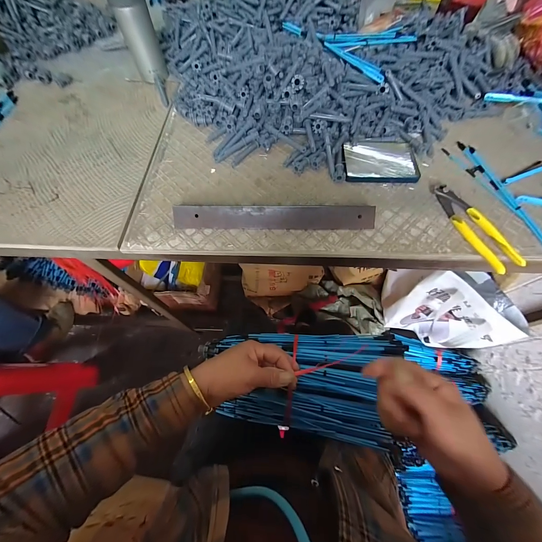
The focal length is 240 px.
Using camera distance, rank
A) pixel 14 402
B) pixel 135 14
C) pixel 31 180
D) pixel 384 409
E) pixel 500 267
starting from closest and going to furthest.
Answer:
1. pixel 384 409
2. pixel 500 267
3. pixel 31 180
4. pixel 135 14
5. pixel 14 402

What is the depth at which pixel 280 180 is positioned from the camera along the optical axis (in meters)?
0.433

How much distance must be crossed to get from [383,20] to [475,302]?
706mm

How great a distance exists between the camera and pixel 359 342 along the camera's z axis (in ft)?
1.279

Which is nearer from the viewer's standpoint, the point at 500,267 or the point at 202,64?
the point at 500,267

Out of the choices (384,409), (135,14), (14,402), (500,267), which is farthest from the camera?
(14,402)

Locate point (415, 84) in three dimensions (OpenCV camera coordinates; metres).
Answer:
(0.294, -0.379, 0.490)

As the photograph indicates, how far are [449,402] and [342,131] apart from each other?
1.484 feet

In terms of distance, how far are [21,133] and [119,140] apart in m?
0.202

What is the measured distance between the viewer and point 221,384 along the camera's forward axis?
0.263 meters

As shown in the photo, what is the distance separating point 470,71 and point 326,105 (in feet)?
1.120

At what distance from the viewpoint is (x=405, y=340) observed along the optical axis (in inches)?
34.18

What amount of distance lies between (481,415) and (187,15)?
5.011ft

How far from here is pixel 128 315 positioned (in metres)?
0.997

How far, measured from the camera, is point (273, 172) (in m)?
0.444

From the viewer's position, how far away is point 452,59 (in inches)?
19.27

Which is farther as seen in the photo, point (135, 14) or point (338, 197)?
point (135, 14)

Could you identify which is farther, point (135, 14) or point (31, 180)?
point (135, 14)

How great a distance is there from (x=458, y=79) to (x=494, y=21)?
0.202 meters

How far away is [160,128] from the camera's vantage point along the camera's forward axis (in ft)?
1.641

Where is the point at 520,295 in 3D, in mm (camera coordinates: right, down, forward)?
(745, 73, 721)

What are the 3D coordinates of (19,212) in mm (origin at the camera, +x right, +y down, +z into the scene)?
(-416, -98, 400)

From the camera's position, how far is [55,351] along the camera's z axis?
937mm
